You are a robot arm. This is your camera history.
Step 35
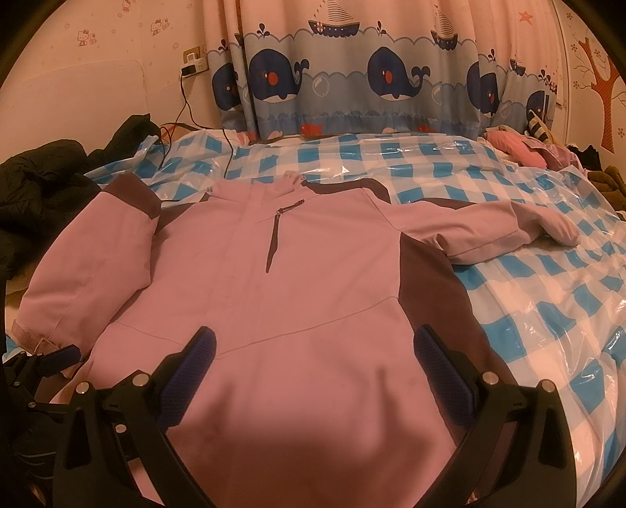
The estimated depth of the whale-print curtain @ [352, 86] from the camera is twenty-eight inches.
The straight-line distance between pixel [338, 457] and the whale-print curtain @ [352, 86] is thirty-nine inches.
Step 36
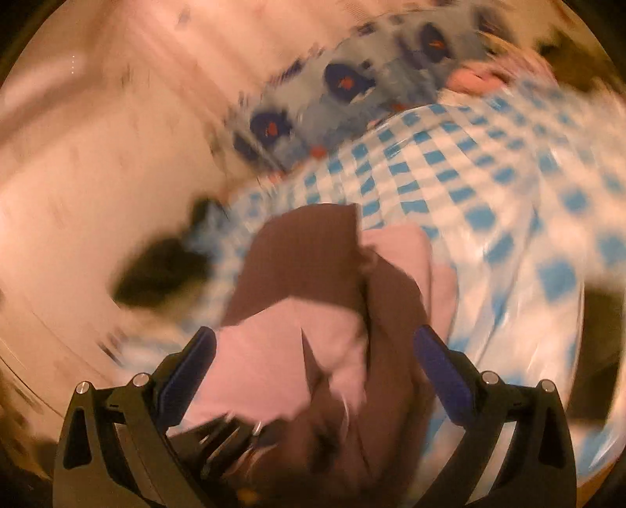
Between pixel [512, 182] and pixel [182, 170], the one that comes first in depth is pixel [512, 182].
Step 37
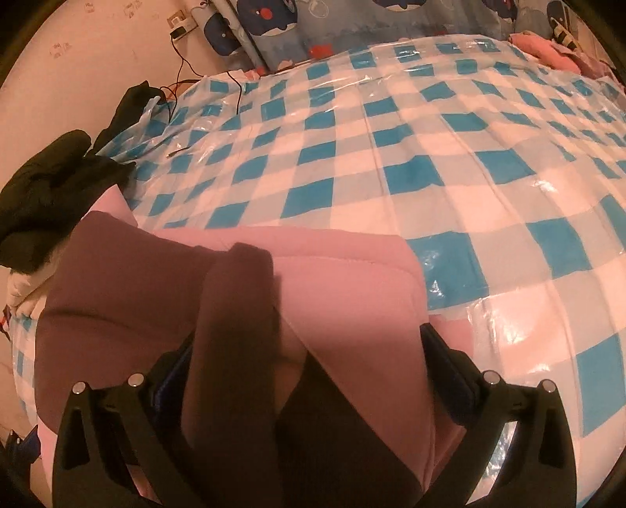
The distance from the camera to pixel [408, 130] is eleven inches.
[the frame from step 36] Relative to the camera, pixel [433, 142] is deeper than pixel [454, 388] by twenty-one inches.
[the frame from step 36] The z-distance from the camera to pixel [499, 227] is twelve inches.
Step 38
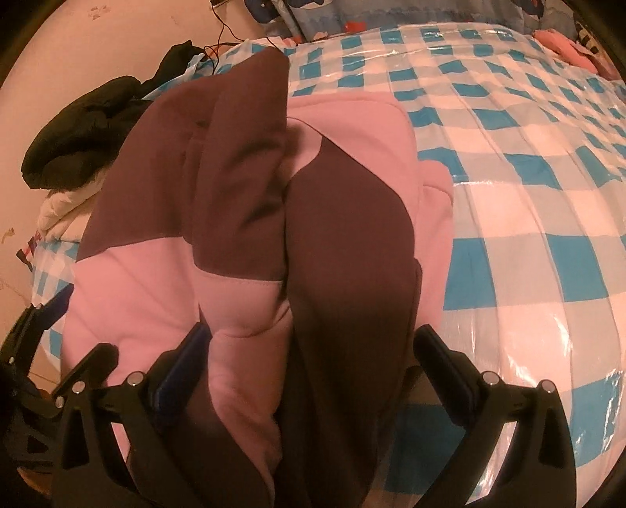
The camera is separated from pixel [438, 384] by three inches.
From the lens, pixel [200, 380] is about three inches away.
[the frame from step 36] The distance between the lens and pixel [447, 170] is twenty inches.
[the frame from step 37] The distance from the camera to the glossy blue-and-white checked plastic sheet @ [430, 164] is nine inches.
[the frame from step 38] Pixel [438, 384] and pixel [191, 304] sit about five inches from each other.
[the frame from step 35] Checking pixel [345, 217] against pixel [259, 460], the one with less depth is pixel [259, 460].
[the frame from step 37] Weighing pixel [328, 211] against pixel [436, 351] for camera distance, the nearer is pixel [436, 351].
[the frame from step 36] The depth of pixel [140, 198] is forty-one inches.
